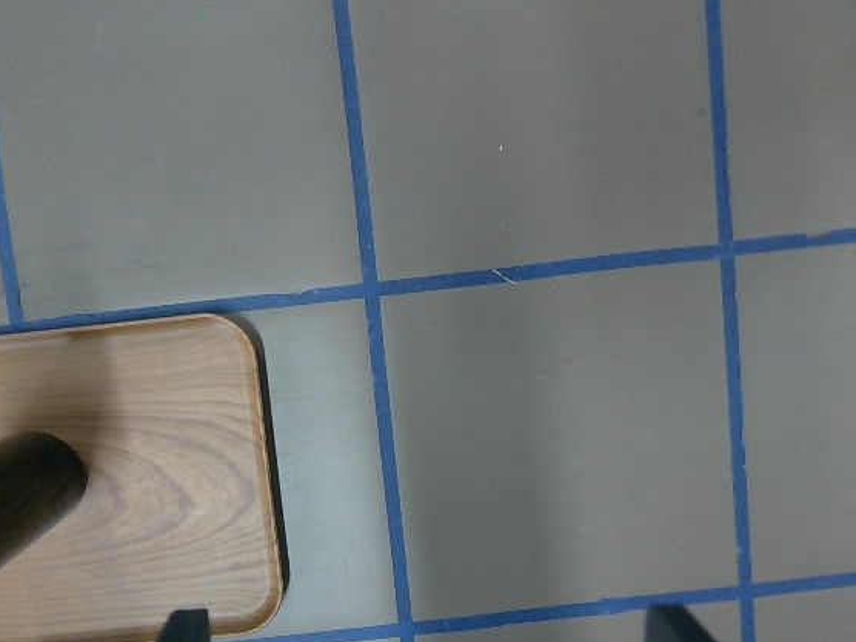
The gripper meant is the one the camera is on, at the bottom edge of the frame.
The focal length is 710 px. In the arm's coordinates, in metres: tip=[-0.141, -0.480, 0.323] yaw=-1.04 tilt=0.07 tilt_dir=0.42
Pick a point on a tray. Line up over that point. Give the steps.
Tray: at (156, 397)
Spot straight below the gripper: (386, 431)
Error right in the picture ≈ -0.158 m
Error up in the picture ≈ 0.028 m
Picture right, in the arm's axes = (cos(yaw), sin(yaw)) = (cos(-1.04), sin(-1.04)) = (0.506, -0.862)
Picture up, in the arm's axes = (-sin(yaw), cos(yaw)) = (0.862, 0.506)
Move = error right * picture right + error up * picture up = -0.158 * (0.506, -0.862) + 0.028 * (0.862, 0.506) = (-0.056, 0.150) m
Target = tip + move = (-0.141, -0.480) + (-0.056, 0.150) = (-0.197, -0.330) m
Distance to move = sqrt((-0.056)^2 + 0.150^2) = 0.160 m
Lined up before the move (within 0.02 m)? 0.160 >= 0.02, so no
